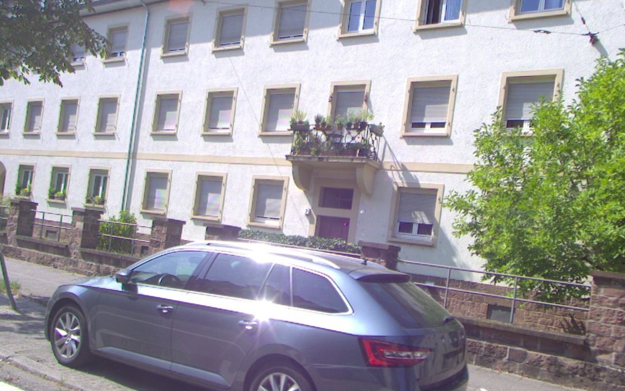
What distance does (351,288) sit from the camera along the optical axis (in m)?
4.16

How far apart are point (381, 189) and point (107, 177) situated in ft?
41.8

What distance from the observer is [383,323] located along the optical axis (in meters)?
3.91

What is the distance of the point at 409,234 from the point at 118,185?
42.1 feet

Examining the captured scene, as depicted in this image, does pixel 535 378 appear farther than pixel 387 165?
No

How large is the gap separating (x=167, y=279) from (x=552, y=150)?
8.64 metres

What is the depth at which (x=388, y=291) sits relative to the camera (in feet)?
13.7

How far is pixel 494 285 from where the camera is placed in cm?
1375

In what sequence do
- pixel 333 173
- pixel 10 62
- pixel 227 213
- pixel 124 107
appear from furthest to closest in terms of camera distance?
1. pixel 124 107
2. pixel 227 213
3. pixel 333 173
4. pixel 10 62

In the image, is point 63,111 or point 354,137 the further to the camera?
point 63,111

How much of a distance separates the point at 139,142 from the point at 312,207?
879cm

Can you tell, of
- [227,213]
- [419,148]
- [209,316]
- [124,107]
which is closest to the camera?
[209,316]

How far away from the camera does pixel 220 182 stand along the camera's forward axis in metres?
19.5

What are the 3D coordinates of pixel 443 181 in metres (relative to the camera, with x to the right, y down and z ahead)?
(3.64, -0.38, 14.94)

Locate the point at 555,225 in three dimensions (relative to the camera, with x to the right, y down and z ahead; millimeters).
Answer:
(4341, 518, 9520)

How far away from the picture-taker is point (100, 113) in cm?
2373

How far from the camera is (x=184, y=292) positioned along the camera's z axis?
485 cm

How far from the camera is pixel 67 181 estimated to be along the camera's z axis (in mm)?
24059

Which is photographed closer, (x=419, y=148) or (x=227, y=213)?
(x=419, y=148)

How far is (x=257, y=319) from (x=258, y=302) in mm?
169

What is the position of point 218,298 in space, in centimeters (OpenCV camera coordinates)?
(-82, 86, 463)

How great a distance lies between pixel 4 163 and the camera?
27.1m

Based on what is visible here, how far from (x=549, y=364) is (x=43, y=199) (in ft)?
77.6
